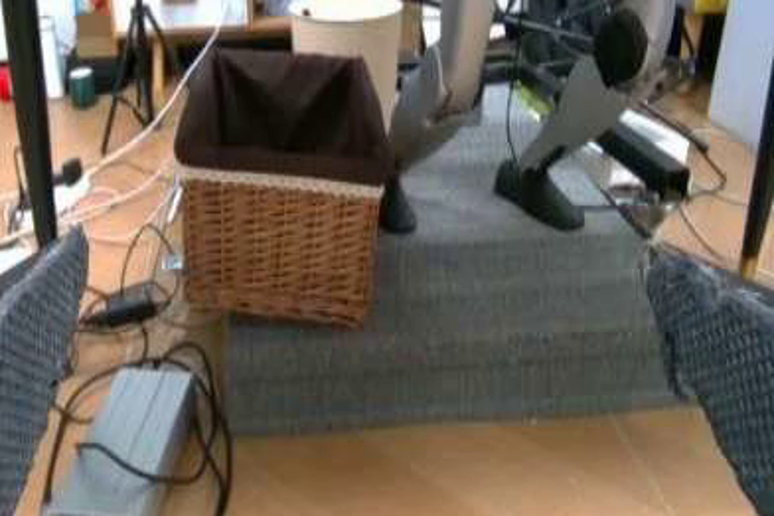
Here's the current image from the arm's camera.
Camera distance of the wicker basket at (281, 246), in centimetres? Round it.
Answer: 99 centimetres
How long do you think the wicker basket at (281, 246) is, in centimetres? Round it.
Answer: 29 centimetres
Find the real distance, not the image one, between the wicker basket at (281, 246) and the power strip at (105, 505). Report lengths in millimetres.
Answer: 376 millimetres
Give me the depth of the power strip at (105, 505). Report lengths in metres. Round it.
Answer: 0.89 metres
